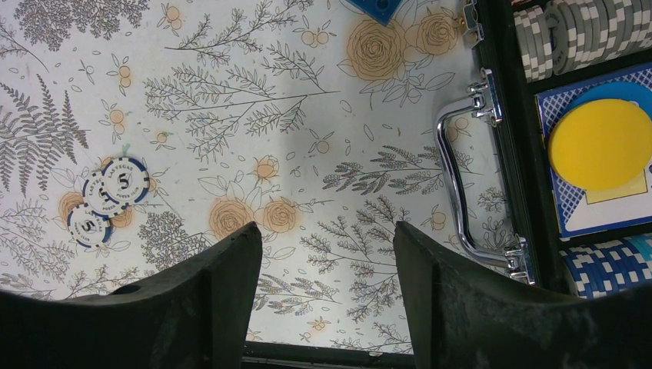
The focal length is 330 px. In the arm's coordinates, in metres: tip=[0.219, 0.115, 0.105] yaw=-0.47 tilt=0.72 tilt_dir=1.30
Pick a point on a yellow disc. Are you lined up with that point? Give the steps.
Yellow disc: pixel (600, 137)
Spot straight below the gripper: (353, 188)
Gap right in the image ~ 0.140 m
Gap up in the image ~ 0.038 m
Image right, in the arm's axes = (cos(yaw), sin(yaw)) = (cos(-0.47), sin(-0.47)) = (0.892, -0.453)
Image up, in the arm's axes = (-sin(yaw), cos(yaw)) = (0.453, 0.892)
Move = gap right * image right + gap up * image up = 0.140 * (0.892, -0.453) + 0.038 * (0.453, 0.892) = (0.142, -0.030) m
Goal = tip + move = (0.219, 0.115) + (0.142, -0.030) = (0.361, 0.085) m
Length of the move = sqrt(0.142**2 + (-0.030)**2) = 0.145 m
Lined up (within 0.02 m)? 0.145 >= 0.02, so no
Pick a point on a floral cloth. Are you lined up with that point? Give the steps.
Floral cloth: pixel (270, 99)
Spot straight below the gripper: (353, 188)
Gap right in the image ~ -0.063 m
Gap up in the image ~ 0.066 m
Image right, in the arm's axes = (cos(yaw), sin(yaw)) = (cos(-0.47), sin(-0.47)) = (0.892, -0.453)
Image up, in the arm's axes = (-sin(yaw), cos(yaw)) = (0.453, 0.892)
Move = gap right * image right + gap up * image up = -0.063 * (0.892, -0.453) + 0.066 * (0.453, 0.892) = (-0.026, 0.087) m
Goal = tip + move = (0.219, 0.115) + (-0.026, 0.087) = (0.193, 0.202) m
Length of the move = sqrt((-0.026)**2 + 0.087**2) = 0.091 m
Lined up (within 0.02 m)? 0.091 >= 0.02, so no
